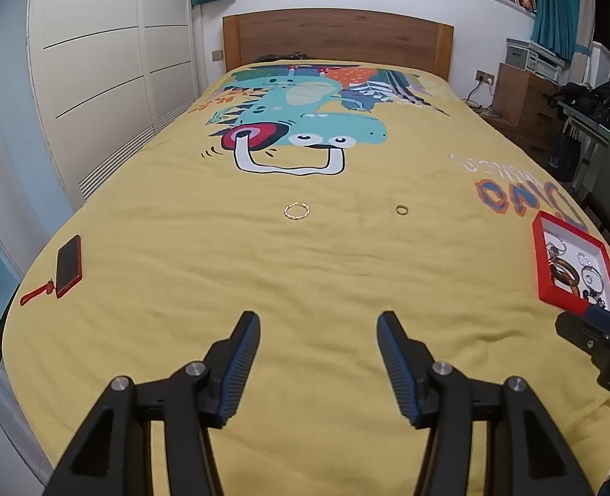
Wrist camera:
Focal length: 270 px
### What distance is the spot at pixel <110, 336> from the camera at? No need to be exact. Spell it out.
Two hundred seventy-nine millimetres.

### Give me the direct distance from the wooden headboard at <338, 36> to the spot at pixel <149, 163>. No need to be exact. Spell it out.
One thousand four hundred sixty millimetres.

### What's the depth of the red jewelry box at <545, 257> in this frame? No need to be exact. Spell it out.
Three hundred millimetres.

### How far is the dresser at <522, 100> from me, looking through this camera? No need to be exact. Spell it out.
One thousand one hundred twenty millimetres.

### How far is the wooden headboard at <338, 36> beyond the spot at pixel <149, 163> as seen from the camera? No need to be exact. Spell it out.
Six hundred eighty-four millimetres.

